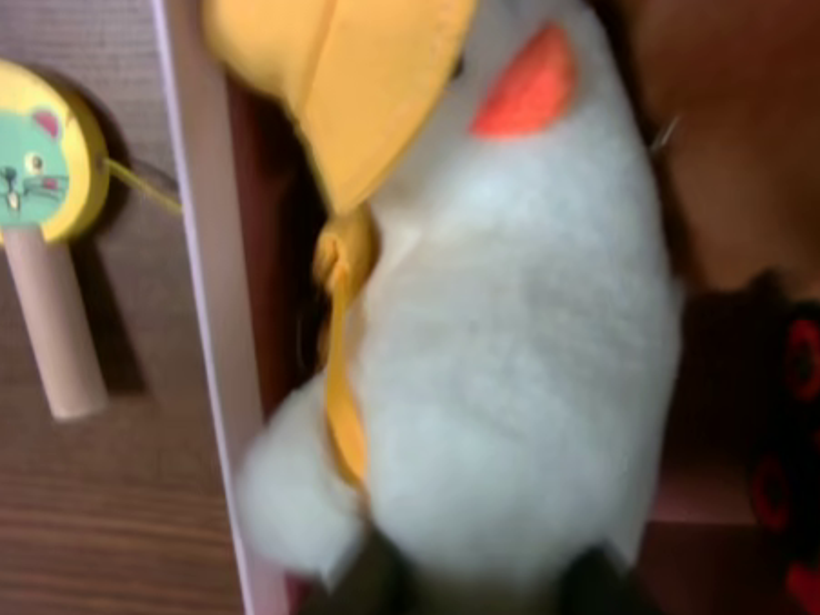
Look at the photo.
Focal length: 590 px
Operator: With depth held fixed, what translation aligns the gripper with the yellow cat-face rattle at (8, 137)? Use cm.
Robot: left 12.9, up 4.2
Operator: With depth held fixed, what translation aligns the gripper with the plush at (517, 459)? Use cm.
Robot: right 0.5, up 2.0
